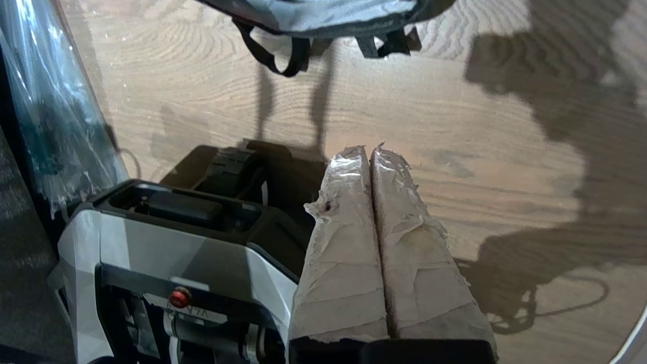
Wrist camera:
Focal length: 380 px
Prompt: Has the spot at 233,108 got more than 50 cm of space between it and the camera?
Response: yes

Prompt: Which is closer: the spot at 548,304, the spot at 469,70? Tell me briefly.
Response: Closer: the spot at 469,70

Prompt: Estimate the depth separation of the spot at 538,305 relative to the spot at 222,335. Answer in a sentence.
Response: Depth difference is 15.7 cm.

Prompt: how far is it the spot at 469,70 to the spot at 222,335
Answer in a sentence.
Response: It's about 50.2 cm.

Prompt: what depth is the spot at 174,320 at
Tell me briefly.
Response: Close to 54.3 cm.

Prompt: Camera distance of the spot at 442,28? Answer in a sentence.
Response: I'd say 49.1 cm.

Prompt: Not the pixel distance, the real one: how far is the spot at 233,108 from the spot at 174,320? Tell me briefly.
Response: Around 34.6 cm, point to point.

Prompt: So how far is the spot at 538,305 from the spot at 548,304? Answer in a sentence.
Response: The distance is about 1.8 cm.

